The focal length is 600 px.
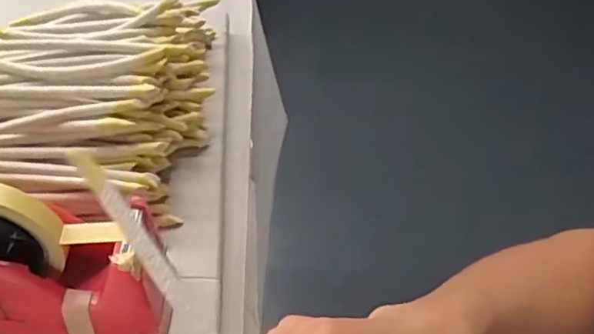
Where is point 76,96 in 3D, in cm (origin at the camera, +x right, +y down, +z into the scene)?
(-17.5, -5.6, 45.4)

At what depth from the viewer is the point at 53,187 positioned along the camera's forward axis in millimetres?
438

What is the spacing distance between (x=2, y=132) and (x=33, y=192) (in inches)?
2.17

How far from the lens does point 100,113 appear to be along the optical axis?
445 millimetres

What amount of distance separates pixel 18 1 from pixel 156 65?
393mm

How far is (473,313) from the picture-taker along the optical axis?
36.2 centimetres

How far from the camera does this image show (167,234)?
47.2 centimetres

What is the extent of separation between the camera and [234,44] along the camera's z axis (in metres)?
0.70

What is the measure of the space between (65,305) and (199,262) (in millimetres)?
119

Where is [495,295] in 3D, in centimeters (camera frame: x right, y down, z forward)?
(11.9, 8.0, 39.0)

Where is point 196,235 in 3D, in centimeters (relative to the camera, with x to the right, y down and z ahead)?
(-8.2, 5.5, 47.3)

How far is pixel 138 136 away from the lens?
0.47 m

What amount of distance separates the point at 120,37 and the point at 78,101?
70 millimetres

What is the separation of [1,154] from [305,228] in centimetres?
114.8

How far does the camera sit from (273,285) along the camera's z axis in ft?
4.63

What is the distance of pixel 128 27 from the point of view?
49.6cm

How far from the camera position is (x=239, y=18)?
0.72 metres

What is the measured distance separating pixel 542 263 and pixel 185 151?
29.4 cm
